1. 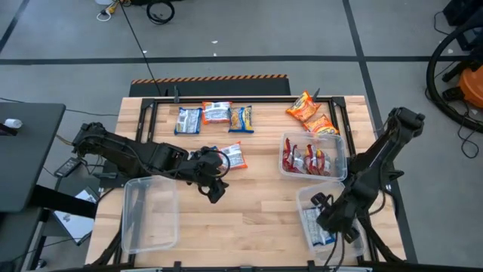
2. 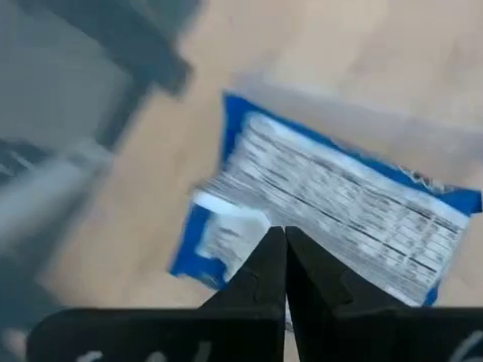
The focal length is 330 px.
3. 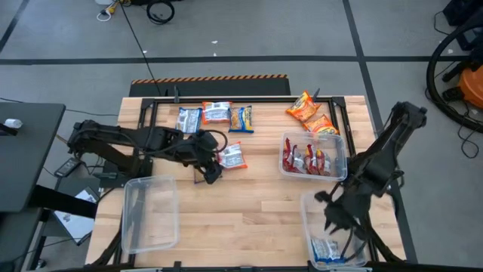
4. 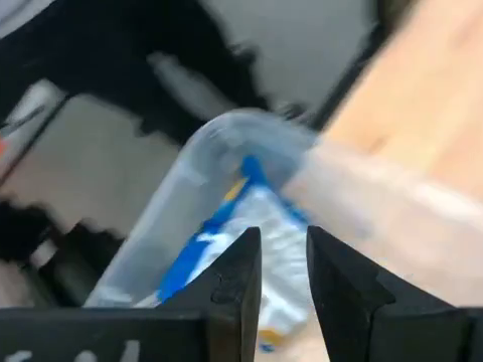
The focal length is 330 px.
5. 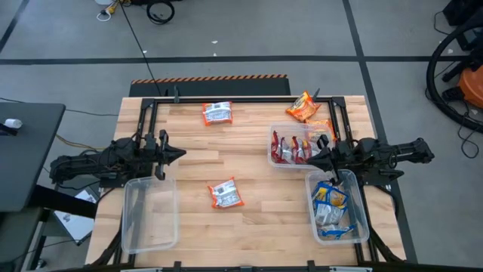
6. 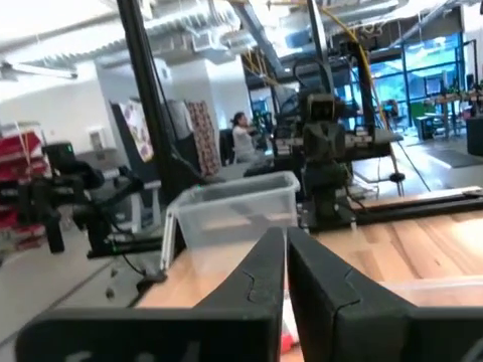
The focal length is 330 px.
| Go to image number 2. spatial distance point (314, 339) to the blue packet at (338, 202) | 10.4 cm |
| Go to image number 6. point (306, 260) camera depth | 7.9 cm |
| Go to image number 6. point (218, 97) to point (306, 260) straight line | 584.7 cm |
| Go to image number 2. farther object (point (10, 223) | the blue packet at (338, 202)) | point (10, 223) |
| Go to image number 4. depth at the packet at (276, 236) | 24.2 cm |
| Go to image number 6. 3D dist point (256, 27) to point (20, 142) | 376.4 cm |
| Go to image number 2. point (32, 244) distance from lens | 24.0 cm |
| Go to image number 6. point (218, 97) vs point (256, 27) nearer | point (256, 27) |
